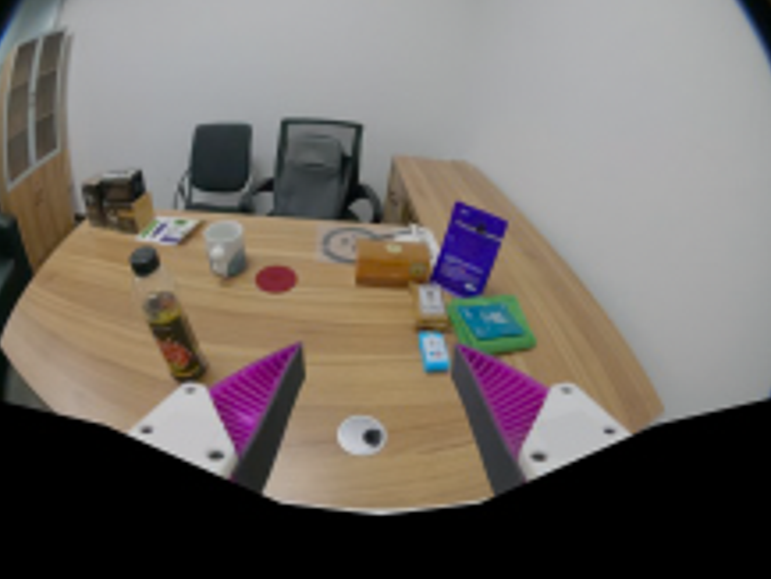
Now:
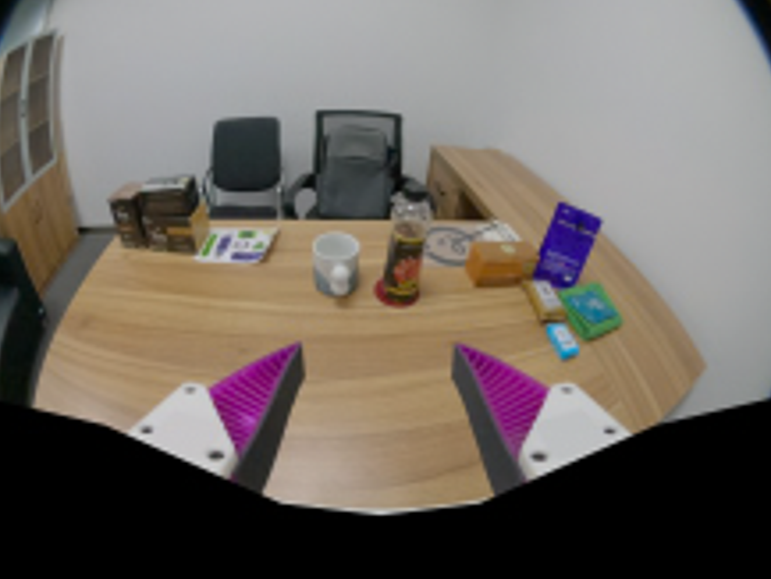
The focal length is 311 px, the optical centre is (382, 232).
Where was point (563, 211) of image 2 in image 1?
[460, 211]
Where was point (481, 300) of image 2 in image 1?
[358, 297]
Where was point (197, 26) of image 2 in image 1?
[187, 36]
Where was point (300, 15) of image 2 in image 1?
[278, 28]
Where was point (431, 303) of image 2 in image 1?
[303, 293]
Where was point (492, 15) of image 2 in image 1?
[468, 27]
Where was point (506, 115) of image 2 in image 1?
[475, 127]
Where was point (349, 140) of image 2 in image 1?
[306, 147]
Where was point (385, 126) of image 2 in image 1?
[345, 134]
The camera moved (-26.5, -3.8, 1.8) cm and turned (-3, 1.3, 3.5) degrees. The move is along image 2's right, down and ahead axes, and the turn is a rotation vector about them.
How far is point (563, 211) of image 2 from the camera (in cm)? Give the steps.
Same point in image 1: (460, 211)
Lens distortion: too large to triangulate
Estimated depth: about 61.6 cm
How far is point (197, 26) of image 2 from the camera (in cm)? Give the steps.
Same point in image 1: (187, 36)
Lens distortion: too large to triangulate
Estimated depth: about 122.5 cm
